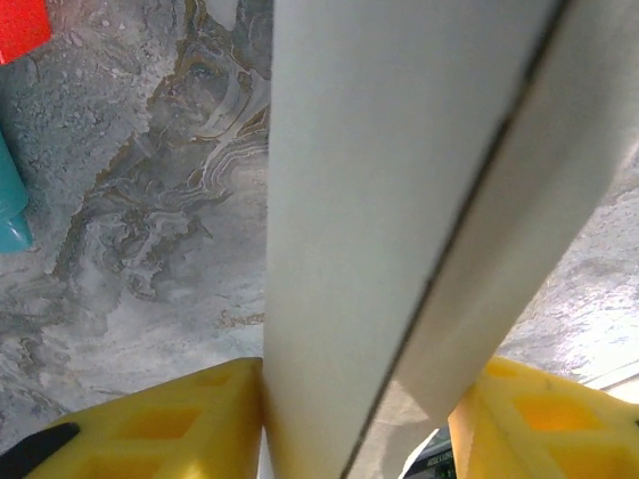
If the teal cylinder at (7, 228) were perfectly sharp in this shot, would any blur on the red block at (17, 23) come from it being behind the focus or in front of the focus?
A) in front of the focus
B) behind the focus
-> A
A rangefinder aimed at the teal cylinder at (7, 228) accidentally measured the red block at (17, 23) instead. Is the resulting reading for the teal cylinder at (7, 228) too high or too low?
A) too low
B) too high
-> A
